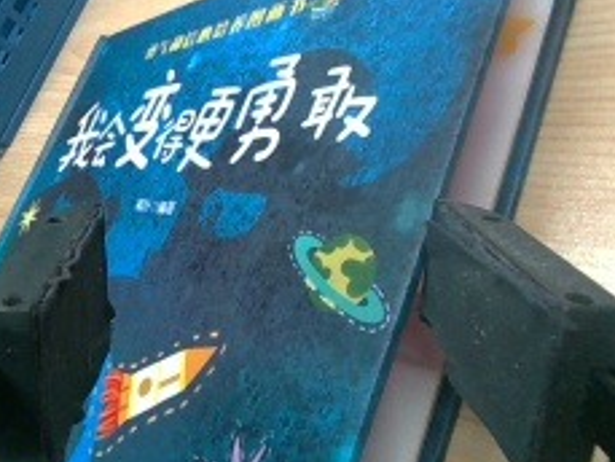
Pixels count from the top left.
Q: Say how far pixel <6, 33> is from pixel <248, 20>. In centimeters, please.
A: About 18.9 centimeters, straight-line.
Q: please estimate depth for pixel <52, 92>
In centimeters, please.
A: Looks like 30.9 centimeters.
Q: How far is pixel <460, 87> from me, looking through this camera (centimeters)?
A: 11.8 centimeters or so.
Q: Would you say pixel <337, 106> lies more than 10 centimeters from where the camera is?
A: Yes.
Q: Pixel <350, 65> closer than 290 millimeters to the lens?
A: Yes.
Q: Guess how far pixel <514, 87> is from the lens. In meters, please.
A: Close to 0.135 meters.
